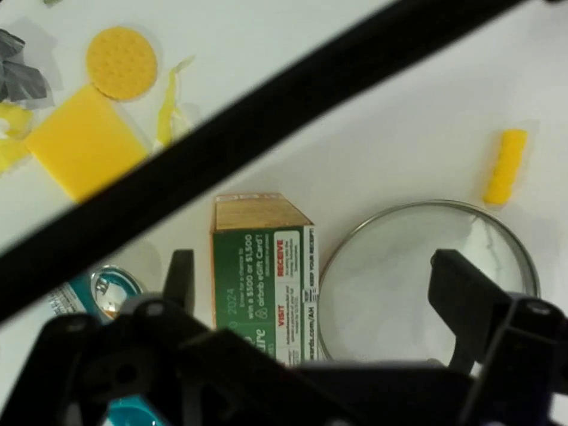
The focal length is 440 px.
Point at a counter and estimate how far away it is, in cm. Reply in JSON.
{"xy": [381, 143], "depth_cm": 31.7}
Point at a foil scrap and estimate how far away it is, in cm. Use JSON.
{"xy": [7, 69], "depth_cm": 28.9}
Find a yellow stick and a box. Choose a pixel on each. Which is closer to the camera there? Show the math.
Yellow stick: at (506, 167), depth ~ 31.2 cm
Box: at (255, 287), depth ~ 20.8 cm
Comparison: 20.8 < 31.2
Answer: box
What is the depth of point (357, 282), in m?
0.334
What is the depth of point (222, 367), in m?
0.086
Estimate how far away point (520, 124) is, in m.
0.315
